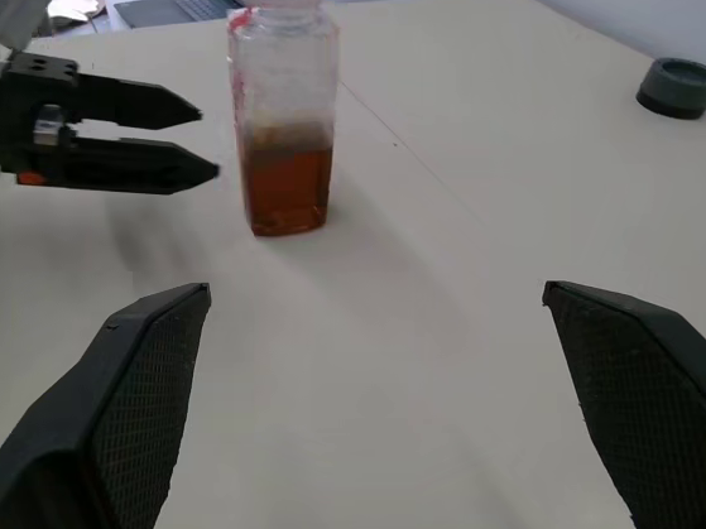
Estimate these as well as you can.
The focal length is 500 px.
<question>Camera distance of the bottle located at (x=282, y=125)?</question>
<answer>Approximately 273 millimetres.</answer>
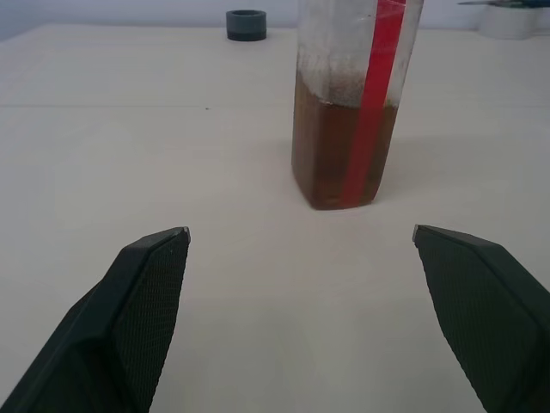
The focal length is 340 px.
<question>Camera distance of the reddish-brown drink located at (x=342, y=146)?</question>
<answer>Approximately 180 millimetres.</answer>
